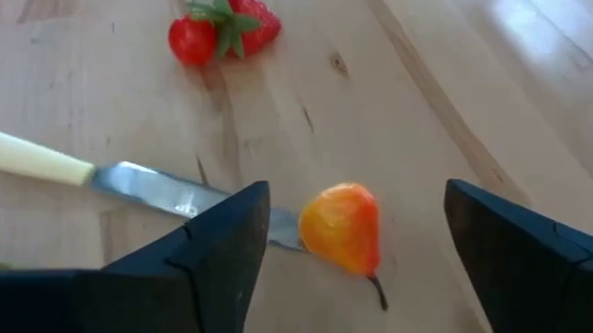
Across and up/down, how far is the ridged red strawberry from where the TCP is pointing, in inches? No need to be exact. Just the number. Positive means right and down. -2, -2
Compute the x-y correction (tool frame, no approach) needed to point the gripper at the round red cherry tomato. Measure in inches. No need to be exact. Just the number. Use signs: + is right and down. -3, -2
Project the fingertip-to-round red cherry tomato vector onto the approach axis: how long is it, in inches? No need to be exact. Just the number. 3
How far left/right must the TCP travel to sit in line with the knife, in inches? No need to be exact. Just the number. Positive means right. -4
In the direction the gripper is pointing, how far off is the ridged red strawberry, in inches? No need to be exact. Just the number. 3
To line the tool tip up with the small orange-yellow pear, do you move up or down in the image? down
